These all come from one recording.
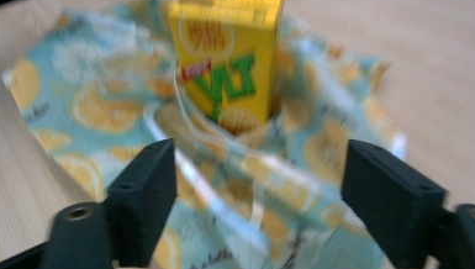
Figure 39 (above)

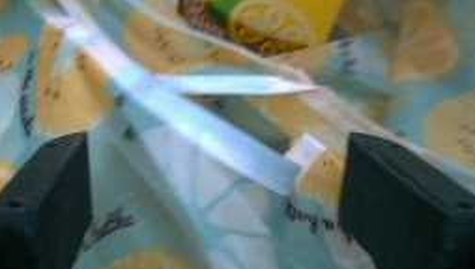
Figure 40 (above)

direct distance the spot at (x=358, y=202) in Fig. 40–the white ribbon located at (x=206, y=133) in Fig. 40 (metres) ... 0.041
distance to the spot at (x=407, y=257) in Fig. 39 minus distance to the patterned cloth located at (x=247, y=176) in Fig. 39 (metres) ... -0.106
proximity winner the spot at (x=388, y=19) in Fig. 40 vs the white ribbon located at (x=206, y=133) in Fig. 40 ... white ribbon located at (x=206, y=133) in Fig. 40
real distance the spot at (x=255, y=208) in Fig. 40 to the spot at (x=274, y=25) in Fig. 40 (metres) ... 0.081
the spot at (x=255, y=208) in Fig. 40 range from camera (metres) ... 0.106
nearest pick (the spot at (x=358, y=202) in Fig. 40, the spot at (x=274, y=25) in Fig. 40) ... spot at (x=358, y=202) in Fig. 40
